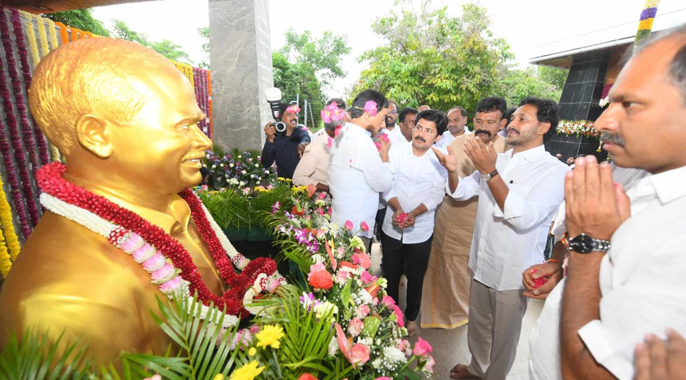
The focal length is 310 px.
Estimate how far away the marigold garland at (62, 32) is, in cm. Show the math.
Edge pixels: (57, 21), (64, 43)
True size ≈ 28.2 cm
Size in the image = √((64 - 57)² + (43 - 21)²) = 23 px
Distance = focal length × true size / size in the image = 310 × 28.2 / 23 = 380.1 cm
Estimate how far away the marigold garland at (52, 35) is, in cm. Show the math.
Edge pixels: (47, 18), (53, 49)
True size ≈ 37.3 cm
Size in the image = √((53 - 47)² + (49 - 18)²) = 32 px
Distance = focal length × true size / size in the image = 310 × 37.3 / 32 = 361.3 cm
